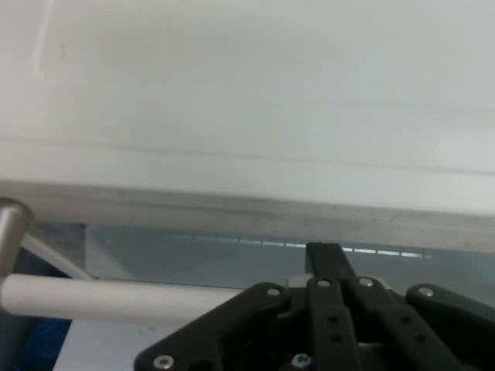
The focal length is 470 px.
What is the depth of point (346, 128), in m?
0.238
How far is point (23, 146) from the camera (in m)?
0.233
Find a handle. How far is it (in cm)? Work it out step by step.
Location: (117, 297)
Opposite edges: (118, 320), (121, 281)
Span in the image = √((121 − 118)² + (320 − 281)²) = 39 px
Physical span ≈ 1.8 cm
Distance = focal length × physical span / span in the image = 470 × 1.8 / 39 = 21.7 cm
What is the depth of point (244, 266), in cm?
49.9
